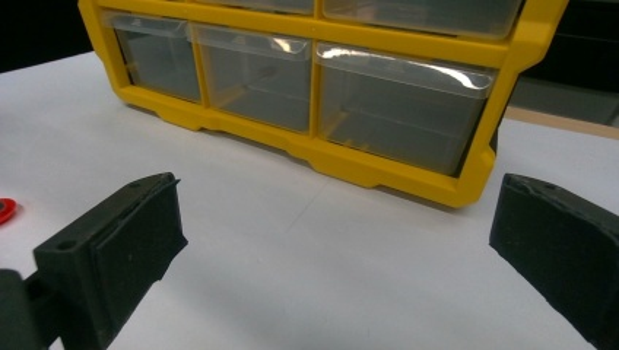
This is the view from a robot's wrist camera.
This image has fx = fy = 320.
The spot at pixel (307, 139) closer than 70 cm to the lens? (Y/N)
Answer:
Y
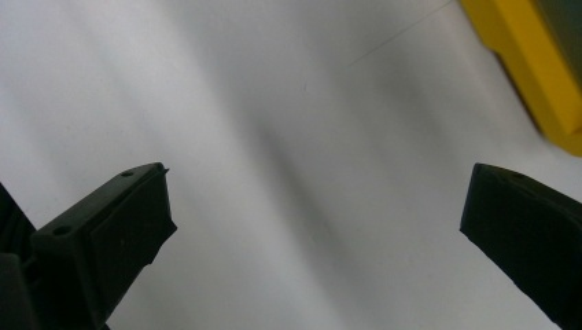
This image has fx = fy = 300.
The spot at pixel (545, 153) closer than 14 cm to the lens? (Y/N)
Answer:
N
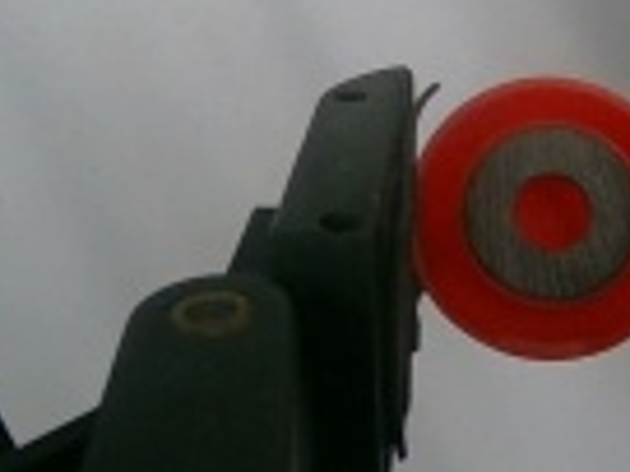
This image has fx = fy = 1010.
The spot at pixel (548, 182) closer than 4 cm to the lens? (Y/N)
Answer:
N
